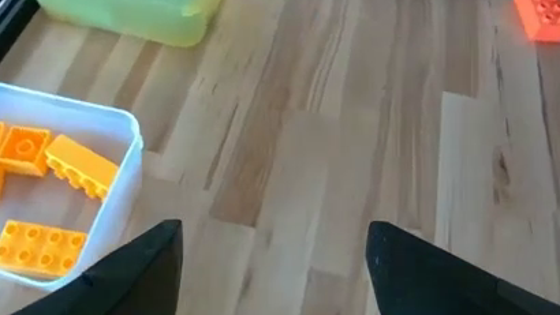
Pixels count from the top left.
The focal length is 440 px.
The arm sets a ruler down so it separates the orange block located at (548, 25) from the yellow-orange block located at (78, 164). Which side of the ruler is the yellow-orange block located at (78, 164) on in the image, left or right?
left
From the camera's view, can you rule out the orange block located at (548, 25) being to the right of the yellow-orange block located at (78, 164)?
no
